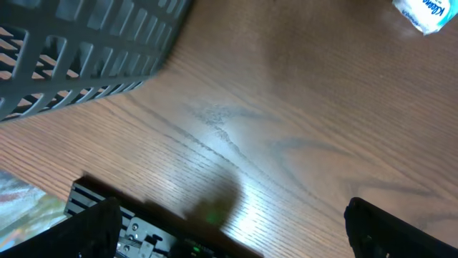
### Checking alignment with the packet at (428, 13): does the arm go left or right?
right

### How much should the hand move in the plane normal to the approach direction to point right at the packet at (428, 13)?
200 mm to the right and 75 mm up

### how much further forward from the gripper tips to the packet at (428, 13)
about 190 mm

